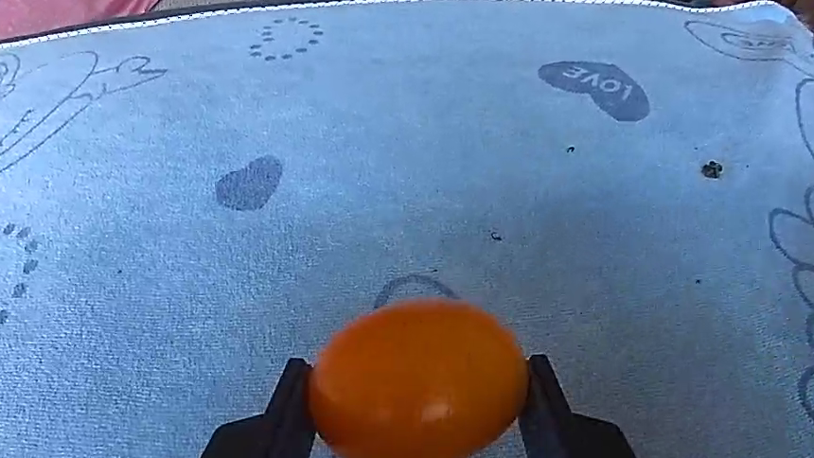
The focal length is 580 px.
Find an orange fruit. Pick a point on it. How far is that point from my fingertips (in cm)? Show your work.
Where the fingertips would meet: at (416, 375), depth ≈ 13.1 cm
Orange fruit: at (415, 386), depth ≈ 10.1 cm
Forward = object depth − fingertip depth = 10.1 − 13.1 = -3.0 cm
Right of the fingertips ≈ 0.0 cm
Down from the fingertips ≈ -0.6 cm
Total distance = √(forward² + right² + down²) = √((-3.0)² + 0.0² + (-0.6)²) = 3.1 cm
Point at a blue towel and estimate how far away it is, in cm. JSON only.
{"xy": [79, 254], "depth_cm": 22.1}
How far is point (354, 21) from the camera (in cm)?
41.3
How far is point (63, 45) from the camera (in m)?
0.377
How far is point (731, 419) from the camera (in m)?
0.179
